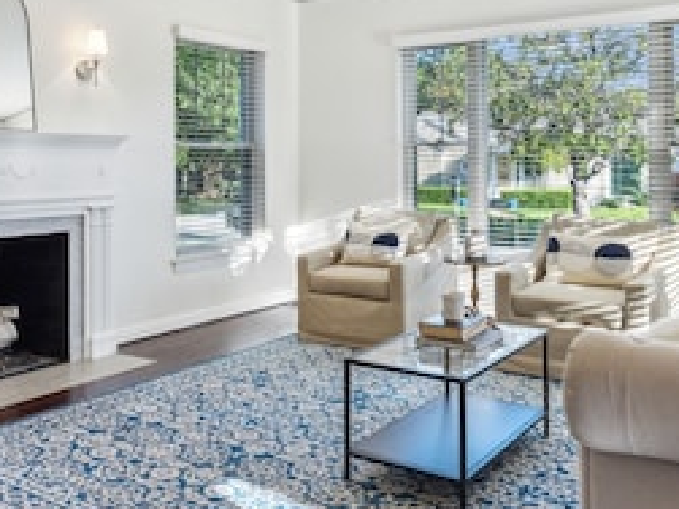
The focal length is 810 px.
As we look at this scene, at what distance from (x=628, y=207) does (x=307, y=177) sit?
2459 millimetres

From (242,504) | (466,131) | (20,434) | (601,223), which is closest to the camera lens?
(242,504)

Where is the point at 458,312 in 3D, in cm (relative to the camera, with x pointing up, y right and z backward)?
(-22, 45, -334)

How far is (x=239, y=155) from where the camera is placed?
6.18 meters

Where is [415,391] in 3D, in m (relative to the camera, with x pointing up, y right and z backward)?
(-0.64, 0.34, -4.06)

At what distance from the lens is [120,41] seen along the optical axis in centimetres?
494

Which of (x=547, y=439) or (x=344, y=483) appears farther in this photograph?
(x=547, y=439)

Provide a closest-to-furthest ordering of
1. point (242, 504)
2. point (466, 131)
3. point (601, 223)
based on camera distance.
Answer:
1. point (242, 504)
2. point (601, 223)
3. point (466, 131)

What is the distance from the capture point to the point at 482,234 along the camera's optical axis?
5.97 meters

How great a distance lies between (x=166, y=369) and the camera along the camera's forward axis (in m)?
4.46

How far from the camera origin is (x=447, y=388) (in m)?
3.36

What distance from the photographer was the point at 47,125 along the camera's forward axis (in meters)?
4.51

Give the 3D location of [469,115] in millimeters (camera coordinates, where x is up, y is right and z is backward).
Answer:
(1025, 914, -5957)

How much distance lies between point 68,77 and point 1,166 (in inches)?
32.3

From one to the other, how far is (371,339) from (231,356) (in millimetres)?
826

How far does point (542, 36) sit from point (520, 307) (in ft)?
6.78

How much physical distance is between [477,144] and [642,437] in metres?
4.18

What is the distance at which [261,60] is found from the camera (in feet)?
20.5

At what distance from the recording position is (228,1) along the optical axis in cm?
583

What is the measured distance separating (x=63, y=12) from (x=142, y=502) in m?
3.02

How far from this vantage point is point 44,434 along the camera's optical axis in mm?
3362
